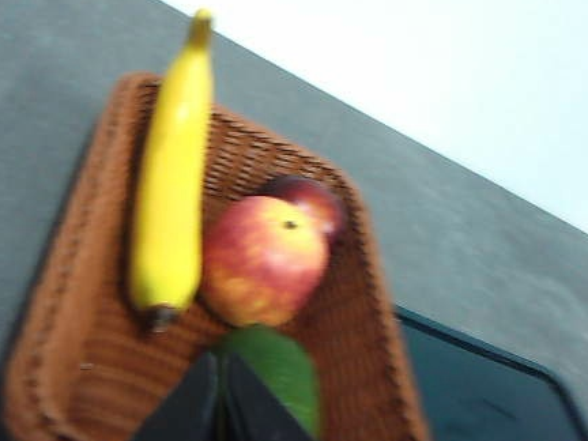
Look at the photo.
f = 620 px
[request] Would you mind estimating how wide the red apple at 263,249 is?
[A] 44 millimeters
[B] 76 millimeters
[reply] [B]
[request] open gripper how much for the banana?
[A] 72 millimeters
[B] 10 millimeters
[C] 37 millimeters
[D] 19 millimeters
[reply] [C]
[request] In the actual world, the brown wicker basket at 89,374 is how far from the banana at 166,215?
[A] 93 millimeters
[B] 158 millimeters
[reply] [A]
